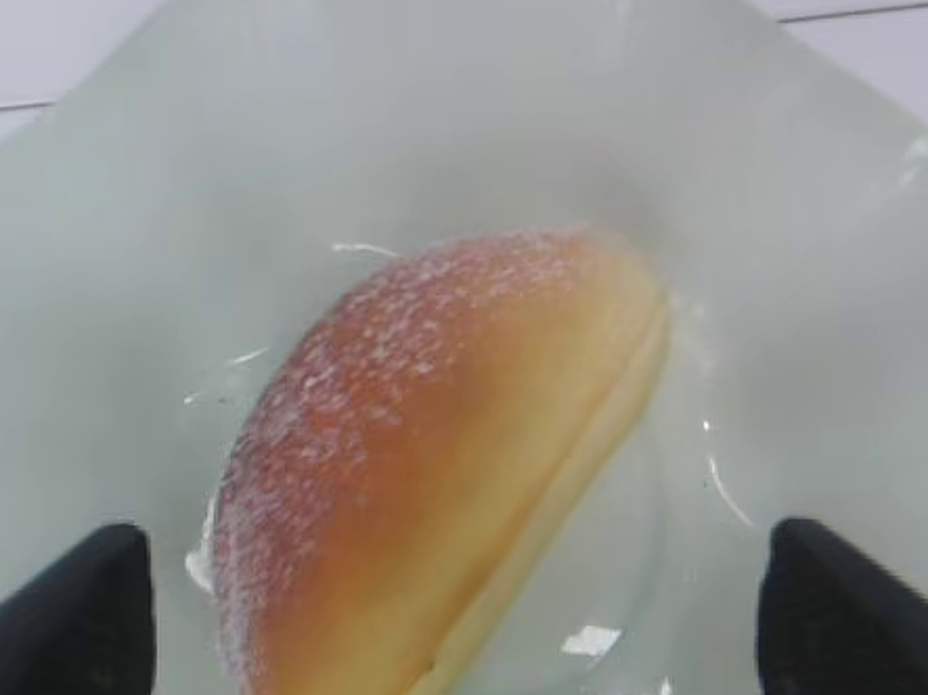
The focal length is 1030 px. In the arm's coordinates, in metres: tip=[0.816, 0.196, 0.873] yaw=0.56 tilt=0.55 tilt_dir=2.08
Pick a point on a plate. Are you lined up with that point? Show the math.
Plate: at (325, 111)
Spot straight below the gripper: (443, 573)
Error right in the image ≈ -0.023 m
Error up in the image ≈ 0.088 m
Image right, in the arm's axes = (cos(yaw), sin(yaw)) = (cos(0.56), sin(0.56)) = (0.847, 0.531)
Image up, in the arm's axes = (-sin(yaw), cos(yaw)) = (-0.531, 0.847)
Move = error right · image right + error up · image up = -0.023 · (0.847, 0.531) + 0.088 · (-0.531, 0.847) = (-0.066, 0.062) m
New position = tip + move = (0.816, 0.196) + (-0.066, 0.062) = (0.750, 0.258) m
Distance to move = √((-0.066)² + 0.062²) = 0.091 m
Lined up (within 0.02 m)? 0.091 ≥ 0.02, so no
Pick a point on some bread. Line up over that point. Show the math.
Bread: at (415, 457)
Spot straight below the gripper: (443, 573)
Error right in the image ≈ -0.004 m
Error up in the image ≈ 0.019 m
Image right, in the arm's axes = (cos(yaw), sin(yaw)) = (cos(0.56), sin(0.56)) = (0.847, 0.531)
Image up, in the arm's axes = (-sin(yaw), cos(yaw)) = (-0.531, 0.847)
Move = error right · image right + error up · image up = -0.004 · (0.847, 0.531) + 0.019 · (-0.531, 0.847) = (-0.013, 0.014) m
New position = tip + move = (0.816, 0.196) + (-0.013, 0.014) = (0.803, 0.210) m
Distance to move = √((-0.013)² + 0.014²) = 0.019 m
Lined up before moving (within 0.02 m)? 0.019 < 0.02, so yes
